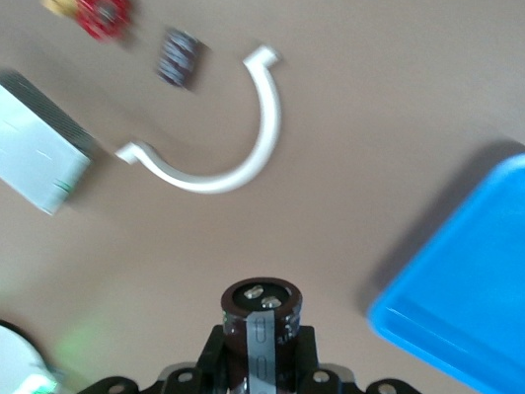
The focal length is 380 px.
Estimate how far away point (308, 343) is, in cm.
14.5
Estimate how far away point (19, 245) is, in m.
0.513
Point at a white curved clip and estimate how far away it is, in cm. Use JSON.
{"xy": [135, 152], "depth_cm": 40.8}
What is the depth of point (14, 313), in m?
0.570
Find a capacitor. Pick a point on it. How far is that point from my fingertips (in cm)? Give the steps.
Where the fingertips would meet: at (262, 361), depth ≈ 16.4 cm
Capacitor: at (179, 53), depth ≈ 35.7 cm
Forward = object depth - fingertip depth = 35.7 - 16.4 = 19.3 cm
Right of the fingertips ≈ -9.0 cm
Down from the fingertips ≈ -21.5 cm
Straight-line distance = sqrt(forward^2 + right^2 + down^2) = sqrt(19.3^2 + (-9.0)^2 + (-21.5)^2) = 30.3 cm
